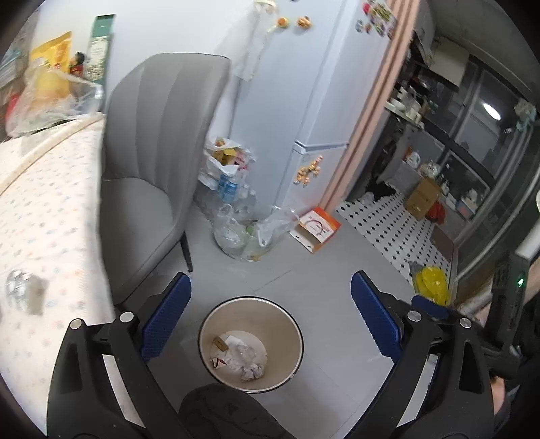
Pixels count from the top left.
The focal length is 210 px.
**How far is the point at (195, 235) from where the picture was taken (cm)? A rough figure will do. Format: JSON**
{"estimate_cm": 108}

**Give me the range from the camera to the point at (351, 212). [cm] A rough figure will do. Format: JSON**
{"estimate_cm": 165}

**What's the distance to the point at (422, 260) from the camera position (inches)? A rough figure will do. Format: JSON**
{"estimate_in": 58}

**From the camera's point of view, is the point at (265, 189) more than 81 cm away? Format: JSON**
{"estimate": true}

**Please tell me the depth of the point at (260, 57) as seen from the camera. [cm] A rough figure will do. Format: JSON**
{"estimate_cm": 79}

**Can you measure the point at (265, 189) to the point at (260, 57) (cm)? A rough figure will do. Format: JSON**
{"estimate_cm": 70}

